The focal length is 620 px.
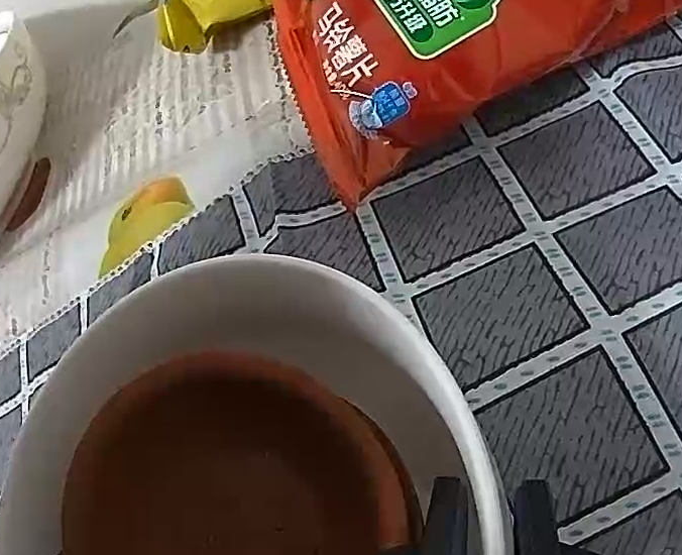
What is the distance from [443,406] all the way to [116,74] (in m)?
0.316

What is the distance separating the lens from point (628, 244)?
0.496ft

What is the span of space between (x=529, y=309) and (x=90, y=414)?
0.374ft

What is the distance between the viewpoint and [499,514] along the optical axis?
0.086m

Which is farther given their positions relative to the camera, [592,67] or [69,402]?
[592,67]

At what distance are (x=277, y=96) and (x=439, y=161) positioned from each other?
0.089 meters

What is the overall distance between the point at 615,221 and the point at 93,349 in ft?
0.457

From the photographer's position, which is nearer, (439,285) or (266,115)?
(439,285)

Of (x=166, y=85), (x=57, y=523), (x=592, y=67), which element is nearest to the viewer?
(x=57, y=523)

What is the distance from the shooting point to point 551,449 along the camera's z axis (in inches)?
5.22

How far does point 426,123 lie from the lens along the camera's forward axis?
169 millimetres

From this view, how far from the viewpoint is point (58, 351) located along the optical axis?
23.0 cm

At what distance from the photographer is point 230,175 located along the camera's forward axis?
226mm

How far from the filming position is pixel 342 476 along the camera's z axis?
114mm

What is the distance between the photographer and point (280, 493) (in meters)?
0.119

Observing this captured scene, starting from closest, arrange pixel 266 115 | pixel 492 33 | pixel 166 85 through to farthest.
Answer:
pixel 492 33 → pixel 266 115 → pixel 166 85

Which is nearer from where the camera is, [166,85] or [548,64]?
[548,64]

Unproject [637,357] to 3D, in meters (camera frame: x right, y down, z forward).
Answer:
(0.069, 0.018, 0.133)

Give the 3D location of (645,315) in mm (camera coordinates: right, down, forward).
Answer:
(73, 8, 138)

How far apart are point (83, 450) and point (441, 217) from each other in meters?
0.117

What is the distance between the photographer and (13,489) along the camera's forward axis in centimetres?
13.4

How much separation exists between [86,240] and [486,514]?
21.8cm

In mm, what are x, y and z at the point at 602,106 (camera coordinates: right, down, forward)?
(80, -56, 179)
